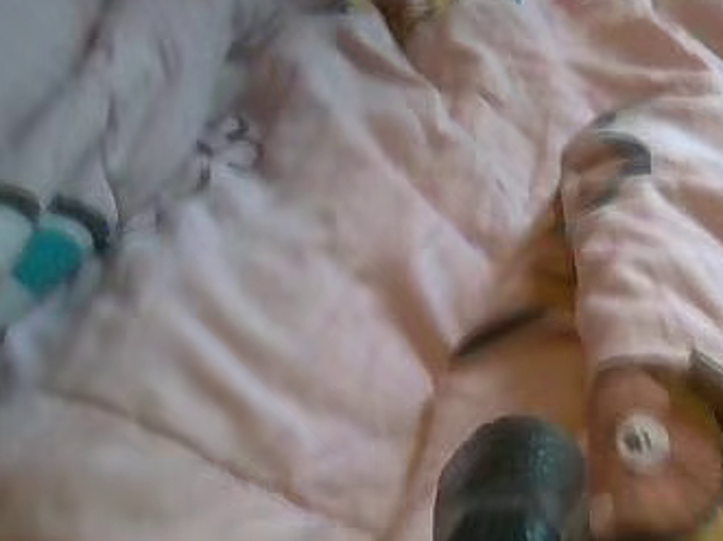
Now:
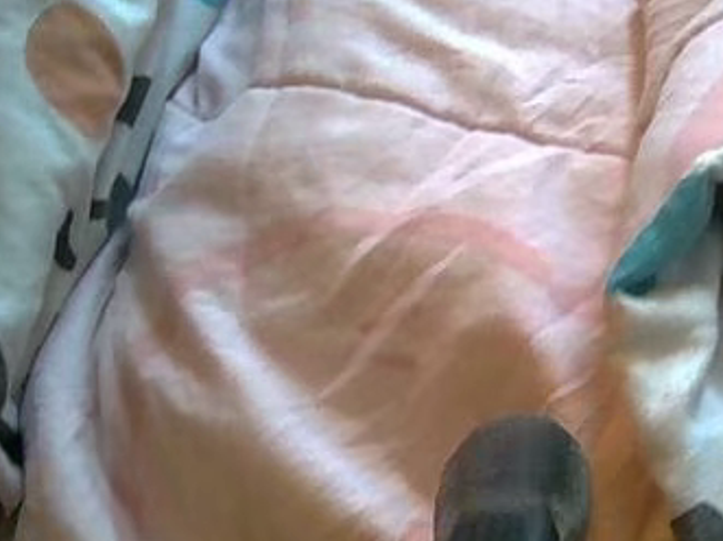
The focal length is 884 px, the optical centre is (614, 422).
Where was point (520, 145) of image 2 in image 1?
[287, 507]
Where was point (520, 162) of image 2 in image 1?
[280, 526]
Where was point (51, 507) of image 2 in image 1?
out of view
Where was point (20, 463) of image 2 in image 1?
out of view
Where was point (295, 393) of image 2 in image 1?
out of view
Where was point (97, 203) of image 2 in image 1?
out of view
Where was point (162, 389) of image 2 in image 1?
out of view
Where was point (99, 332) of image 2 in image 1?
out of view
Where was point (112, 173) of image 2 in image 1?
out of view
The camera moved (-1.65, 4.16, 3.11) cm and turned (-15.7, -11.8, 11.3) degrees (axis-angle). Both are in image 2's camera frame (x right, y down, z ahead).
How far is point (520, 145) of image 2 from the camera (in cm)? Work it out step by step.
Match in image 1: (287, 507)
Lens distortion: small
Without the rotation = (287, 507) rotated by (15.7, 11.8, -11.3) degrees = (479, 308)
Shift in y = 308 - 145 = 163 px
Pixels from centre = 308 - 422 = -114 px
Depth = (focal length * move down - pixels from centre * move ahead) / shift = (884 * 4.16 - (-114) * 3.11) / 163 = (3677.44 - (-354.54)) / 163 = 4031.98 / 163 = 24.7 cm
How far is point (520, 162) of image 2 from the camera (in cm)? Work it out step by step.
Match in image 1: (280, 526)
Lens distortion: small
Without the rotation = (280, 526) rotated by (15.7, 11.8, -11.3) degrees = (478, 327)
Shift in y = 327 - 162 = 165 px
Pixels from centre = 327 - 422 = -95 px
Depth = (focal length * move down - pixels from centre * move ahead) / shift = (884 * 4.16 - (-95) * 3.11) / 165 = (3677.44 - (-295.45)) / 165 = 3972.89 / 165 = 24.1 cm
